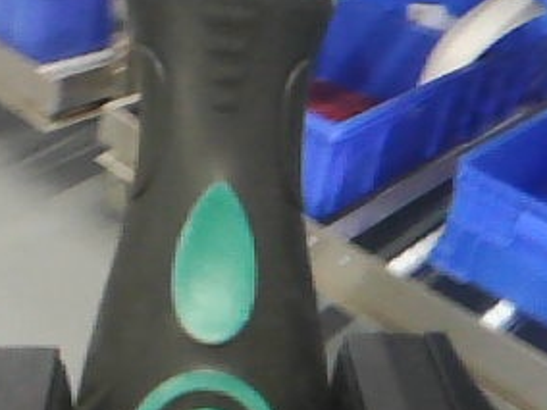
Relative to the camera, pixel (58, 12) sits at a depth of 63 inches.
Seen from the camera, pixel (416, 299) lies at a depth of 50 inches.
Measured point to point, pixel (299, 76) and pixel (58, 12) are 61 inches apart.
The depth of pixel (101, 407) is 4 inches.
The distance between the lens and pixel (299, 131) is 5 inches.
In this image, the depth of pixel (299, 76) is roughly 5 inches.
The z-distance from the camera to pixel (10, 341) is 63 inches.
